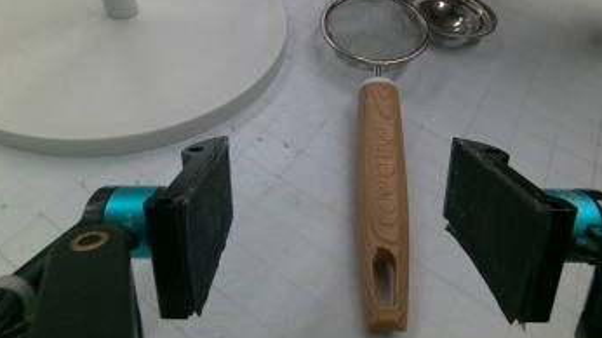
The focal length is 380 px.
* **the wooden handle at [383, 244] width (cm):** 2.2
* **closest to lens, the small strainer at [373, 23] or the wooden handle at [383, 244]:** wooden handle
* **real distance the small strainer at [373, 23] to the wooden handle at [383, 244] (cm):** 17.7
